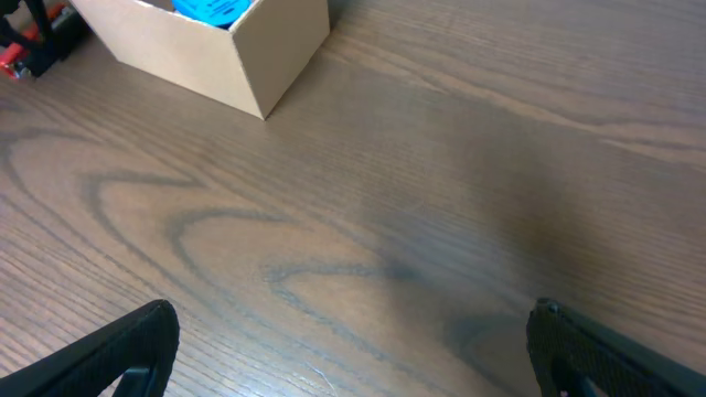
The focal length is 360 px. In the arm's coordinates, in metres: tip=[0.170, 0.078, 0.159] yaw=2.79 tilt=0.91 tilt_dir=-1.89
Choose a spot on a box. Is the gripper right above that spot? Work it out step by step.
Box: at (238, 64)
Spot straight below the gripper: (360, 362)
Gap right in the picture: about -0.091 m
Gap up in the picture: about 0.205 m
Picture right, in the arm's axes = (cos(yaw), sin(yaw)) = (cos(2.79), sin(2.79)) = (-0.939, 0.344)
Picture up, in the arm's axes = (-sin(yaw), cos(yaw)) = (-0.344, -0.939)
Move = gap right * picture right + gap up * picture up = -0.091 * (-0.939, 0.344) + 0.205 * (-0.344, -0.939) = (0.015, -0.224) m
Target = tip + move = (0.170, 0.078) + (0.015, -0.224) = (0.185, -0.146) m
Length of the move = sqrt(0.015^2 + (-0.224)^2) = 0.225 m
Lined up (within 0.02 m)? 0.225 >= 0.02, so no
